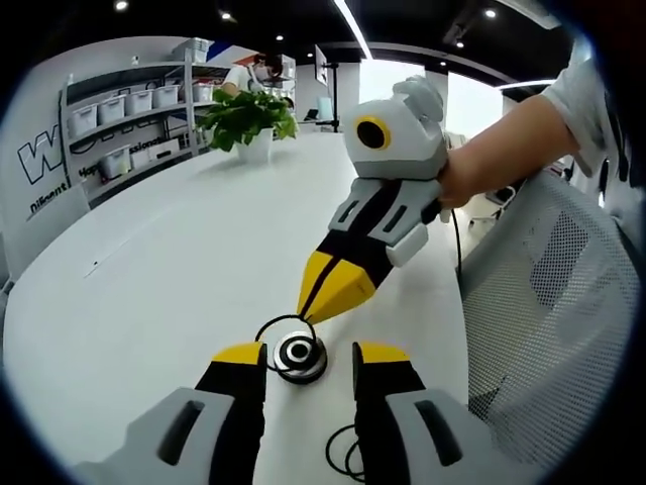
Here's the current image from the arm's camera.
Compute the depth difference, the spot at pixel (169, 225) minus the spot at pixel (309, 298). about 226 mm
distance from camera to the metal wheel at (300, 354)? about 148 mm
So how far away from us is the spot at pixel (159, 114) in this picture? about 1471 mm
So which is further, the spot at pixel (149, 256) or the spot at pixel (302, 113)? the spot at pixel (302, 113)
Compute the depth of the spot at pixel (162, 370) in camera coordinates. about 136 mm
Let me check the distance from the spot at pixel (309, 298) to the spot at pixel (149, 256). about 316 mm
